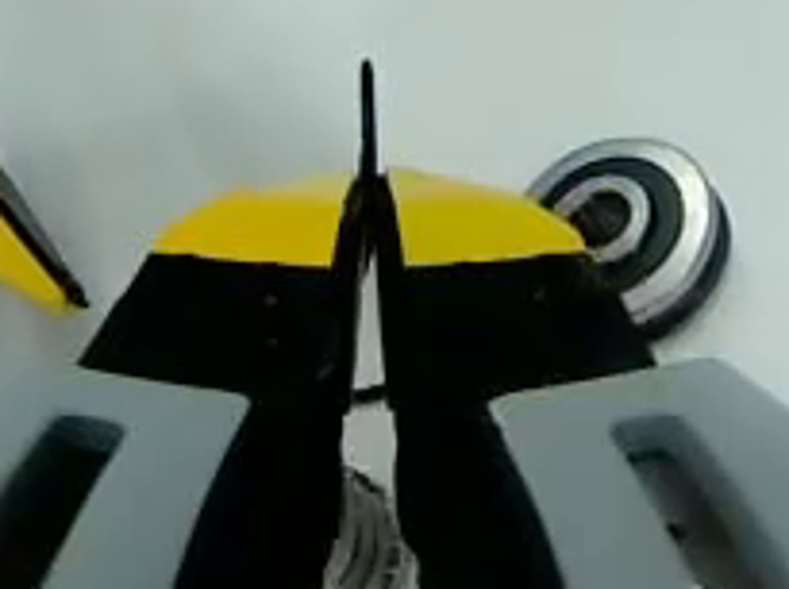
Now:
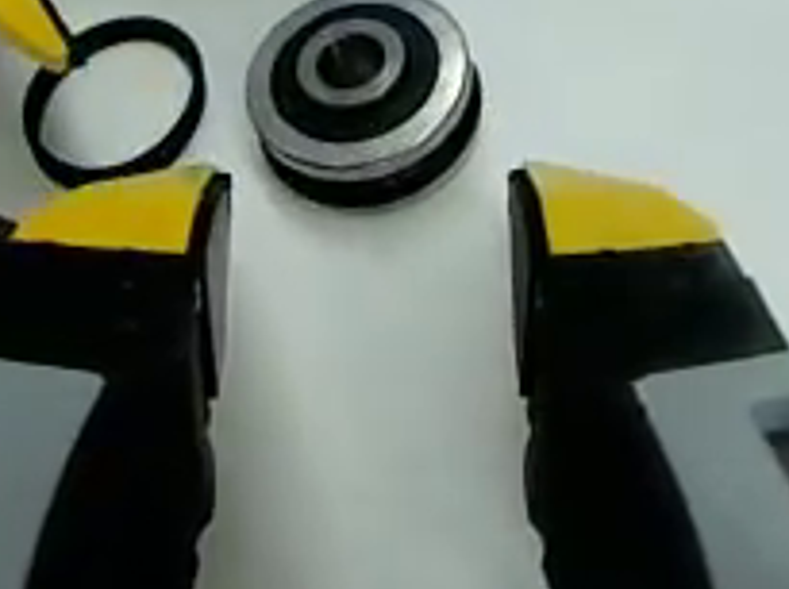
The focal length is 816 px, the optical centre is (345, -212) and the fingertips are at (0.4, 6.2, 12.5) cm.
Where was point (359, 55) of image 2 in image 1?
[607, 212]
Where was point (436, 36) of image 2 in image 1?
[675, 176]
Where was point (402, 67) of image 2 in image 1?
[648, 215]
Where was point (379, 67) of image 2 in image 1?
[627, 220]
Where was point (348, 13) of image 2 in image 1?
[588, 173]
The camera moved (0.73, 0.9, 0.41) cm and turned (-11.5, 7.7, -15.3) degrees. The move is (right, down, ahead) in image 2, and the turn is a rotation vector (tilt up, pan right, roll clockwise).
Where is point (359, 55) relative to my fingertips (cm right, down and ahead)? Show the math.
In image 1: (607, 212)
Lens distortion: too large to triangulate
Estimated depth ≈ 14.3 cm
Right of the camera ≈ 0.3 cm
Down from the camera ≈ 4.9 cm
Offset = (right, down, depth) - fingertips = (0.3, 4.9, 14.3) - (0.4, 6.2, 12.5) = (-0.1, -1.3, 1.8) cm
Would the fingertips close on that exact spot? no
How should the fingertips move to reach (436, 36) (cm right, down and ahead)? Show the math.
In image 1: (675, 176)
Lens distortion: too large to triangulate
Estimated depth ≈ 14.4 cm
Right of the camera ≈ 1.7 cm
Down from the camera ≈ 4.5 cm
Offset = (right, down, depth) - fingertips = (1.7, 4.5, 14.4) - (0.4, 6.2, 12.5) = (1.3, -1.7, 1.9) cm
Would the fingertips close on that exact spot? no
